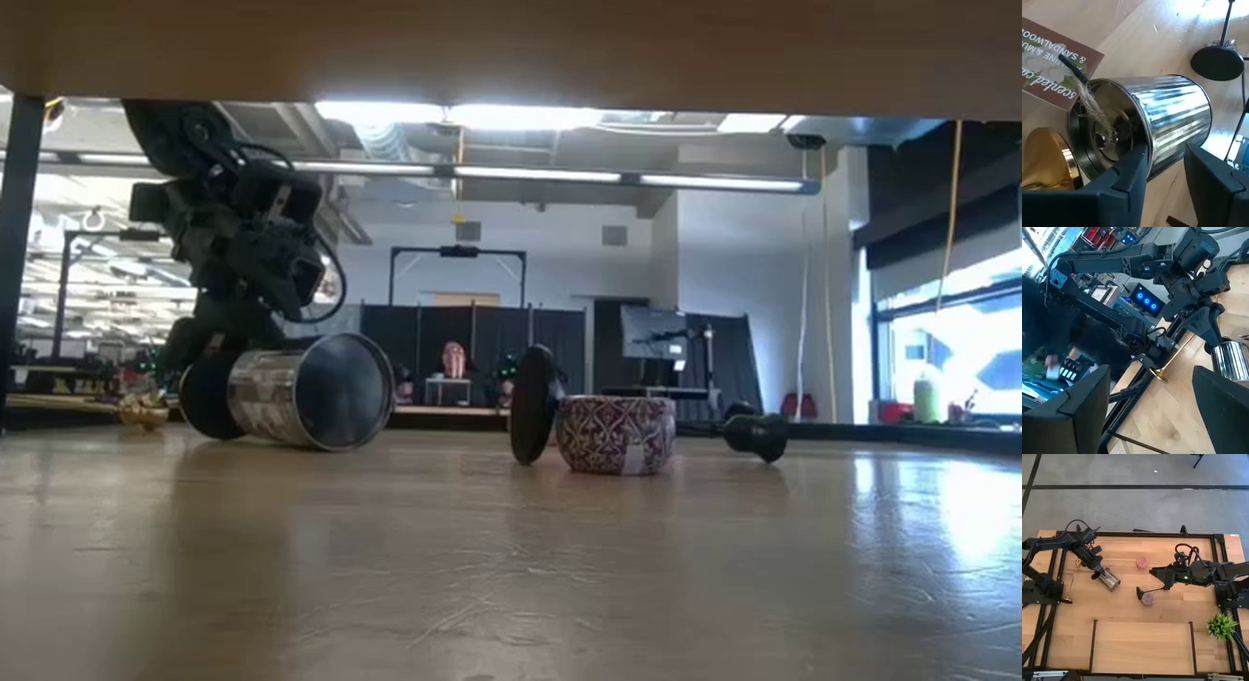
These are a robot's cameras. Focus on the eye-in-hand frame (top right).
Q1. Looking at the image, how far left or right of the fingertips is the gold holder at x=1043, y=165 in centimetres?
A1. left 6.1 centimetres

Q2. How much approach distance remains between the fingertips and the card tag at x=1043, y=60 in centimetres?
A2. 1.7 centimetres

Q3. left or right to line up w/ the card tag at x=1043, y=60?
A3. left

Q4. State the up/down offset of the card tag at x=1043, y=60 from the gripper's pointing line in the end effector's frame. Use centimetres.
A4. up 4.6 centimetres

